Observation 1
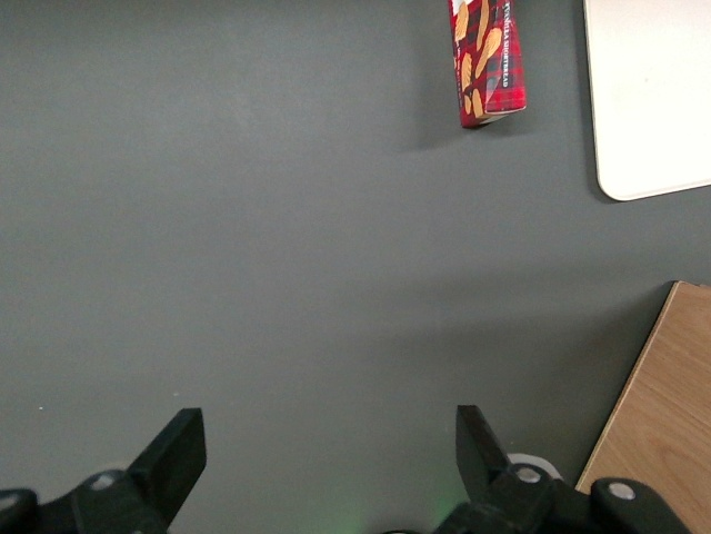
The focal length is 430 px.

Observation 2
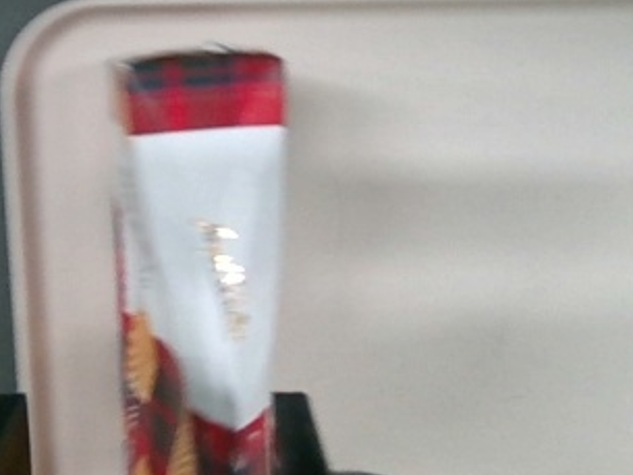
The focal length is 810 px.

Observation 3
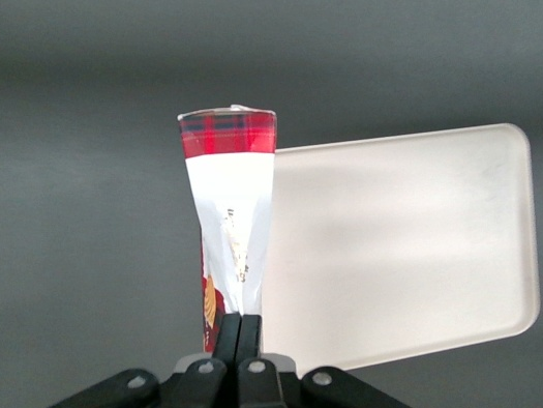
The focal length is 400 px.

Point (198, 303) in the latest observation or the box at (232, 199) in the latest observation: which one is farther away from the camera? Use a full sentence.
Comparing the box at (232, 199) in the latest observation and point (198, 303) in the latest observation, the more distant object is point (198, 303) in the latest observation.
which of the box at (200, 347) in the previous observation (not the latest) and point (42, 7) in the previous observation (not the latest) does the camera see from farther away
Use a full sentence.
Between the box at (200, 347) in the previous observation (not the latest) and point (42, 7) in the previous observation (not the latest), the more distant from the lens is point (42, 7) in the previous observation (not the latest).
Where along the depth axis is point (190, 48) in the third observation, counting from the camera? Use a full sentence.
From where the picture was taken, point (190, 48) in the third observation is about 43 cm away.
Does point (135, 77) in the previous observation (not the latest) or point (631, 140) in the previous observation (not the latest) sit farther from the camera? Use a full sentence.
Between point (135, 77) in the previous observation (not the latest) and point (631, 140) in the previous observation (not the latest), the greater distance from the camera belongs to point (631, 140) in the previous observation (not the latest).
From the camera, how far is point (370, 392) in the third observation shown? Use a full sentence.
Point (370, 392) in the third observation shown is at a depth of 10 cm.
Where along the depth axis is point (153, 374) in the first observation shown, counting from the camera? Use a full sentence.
Along the camera's viewing axis, point (153, 374) in the first observation shown is 59 cm out.
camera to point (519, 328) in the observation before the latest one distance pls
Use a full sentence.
From the lens, point (519, 328) in the observation before the latest one is about 34 cm away.
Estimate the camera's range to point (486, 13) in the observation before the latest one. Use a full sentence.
From the lens, point (486, 13) in the observation before the latest one is about 31 cm away.
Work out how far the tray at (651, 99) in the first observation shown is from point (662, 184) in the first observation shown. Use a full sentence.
Measured in 3D, the distance from the tray at (651, 99) in the first observation shown to point (662, 184) in the first observation shown is 10 cm.
